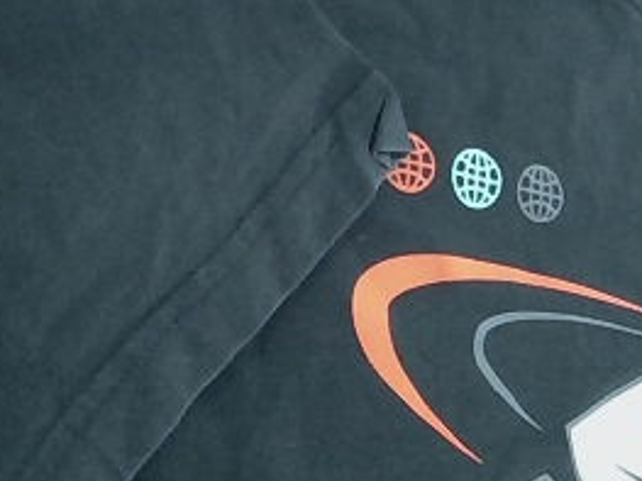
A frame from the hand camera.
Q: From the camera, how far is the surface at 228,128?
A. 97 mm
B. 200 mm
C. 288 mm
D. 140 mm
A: C
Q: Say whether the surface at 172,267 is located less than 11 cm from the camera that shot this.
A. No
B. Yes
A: A
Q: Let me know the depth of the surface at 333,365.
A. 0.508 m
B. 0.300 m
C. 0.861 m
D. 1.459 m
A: B
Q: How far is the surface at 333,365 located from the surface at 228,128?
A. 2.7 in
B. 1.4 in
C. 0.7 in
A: A
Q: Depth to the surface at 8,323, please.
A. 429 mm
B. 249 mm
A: B
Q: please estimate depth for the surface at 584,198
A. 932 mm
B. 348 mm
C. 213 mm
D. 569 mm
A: B
